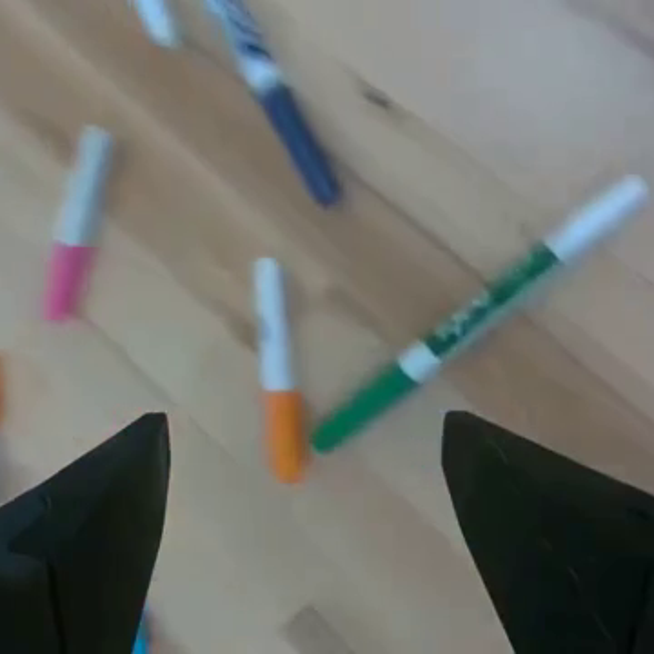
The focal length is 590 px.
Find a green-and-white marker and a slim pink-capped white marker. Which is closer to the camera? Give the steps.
Green-and-white marker: pixel (604, 215), depth ≈ 17.6 cm
Slim pink-capped white marker: pixel (75, 233), depth ≈ 25.8 cm
Depths: 17.6 < 25.8
Closer: green-and-white marker
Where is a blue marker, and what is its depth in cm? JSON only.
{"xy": [260, 73], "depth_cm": 20.9}
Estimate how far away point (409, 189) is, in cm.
19.9
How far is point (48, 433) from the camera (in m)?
0.287
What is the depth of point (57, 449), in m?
0.286
